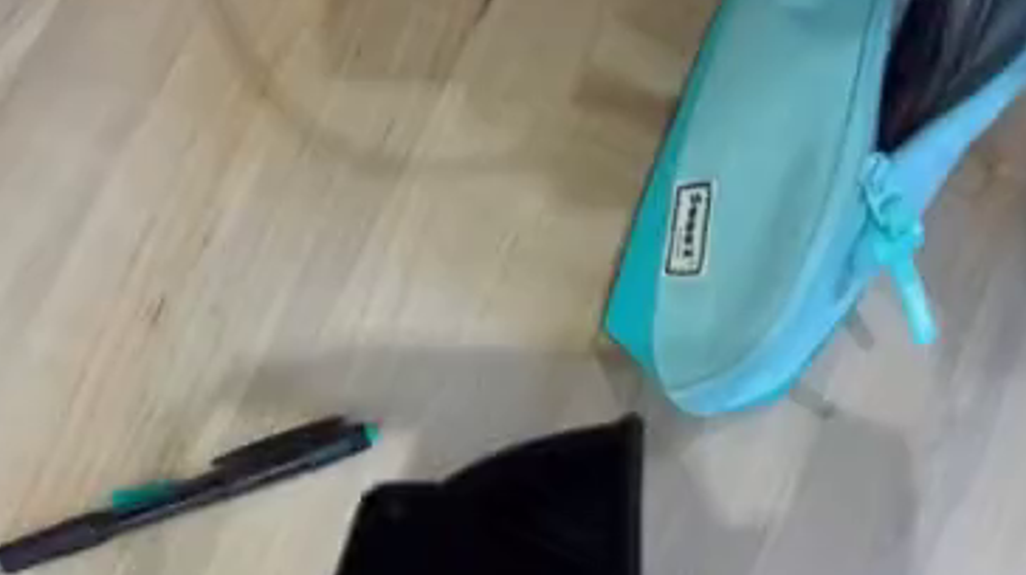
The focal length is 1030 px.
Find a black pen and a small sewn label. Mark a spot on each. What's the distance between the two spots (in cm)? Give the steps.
Black pen: at (305, 449), depth ≈ 36.3 cm
Small sewn label: at (689, 229), depth ≈ 35.5 cm
Offset across the image ≈ 15.5 cm
Depth offset = 36.3 − 35.5 = 0.8 cm
Distance = √(offset across the image² + depth offset²) = √(15.5² + 0.8²) = 15.5 cm
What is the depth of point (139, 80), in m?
0.376
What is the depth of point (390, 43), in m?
0.390
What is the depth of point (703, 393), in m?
0.339
